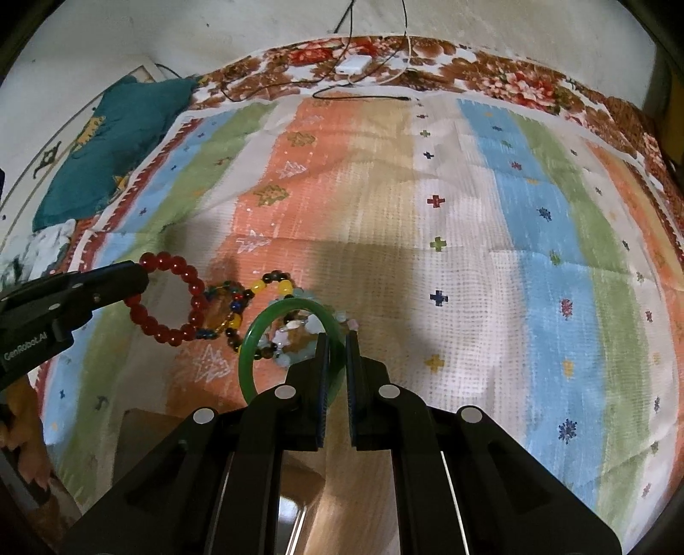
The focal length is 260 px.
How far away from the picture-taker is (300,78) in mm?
541

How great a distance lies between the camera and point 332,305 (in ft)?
0.744

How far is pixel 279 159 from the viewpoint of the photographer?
0.351 metres

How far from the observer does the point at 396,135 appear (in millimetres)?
357

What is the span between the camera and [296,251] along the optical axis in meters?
0.256

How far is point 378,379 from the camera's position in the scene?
8.9cm

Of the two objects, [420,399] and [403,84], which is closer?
[420,399]

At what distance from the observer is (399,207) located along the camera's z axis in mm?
271

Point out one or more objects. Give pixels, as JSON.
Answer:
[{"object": "green bangle", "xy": [252, 342]}]

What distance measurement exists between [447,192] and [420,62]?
1.763 ft

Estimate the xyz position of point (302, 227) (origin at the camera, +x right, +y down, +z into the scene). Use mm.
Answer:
(-42, -56, 277)

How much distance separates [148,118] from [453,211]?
789 millimetres

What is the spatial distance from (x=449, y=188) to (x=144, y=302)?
1.278 feet

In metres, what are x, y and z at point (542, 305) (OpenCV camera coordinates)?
(0.188, 0.024, 0.192)

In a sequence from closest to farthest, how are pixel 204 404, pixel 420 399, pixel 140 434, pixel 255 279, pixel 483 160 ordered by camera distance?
pixel 420 399, pixel 140 434, pixel 204 404, pixel 255 279, pixel 483 160

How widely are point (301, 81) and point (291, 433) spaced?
2.398 feet

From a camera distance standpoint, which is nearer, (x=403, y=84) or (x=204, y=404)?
(x=204, y=404)

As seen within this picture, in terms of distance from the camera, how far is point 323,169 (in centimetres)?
31.8
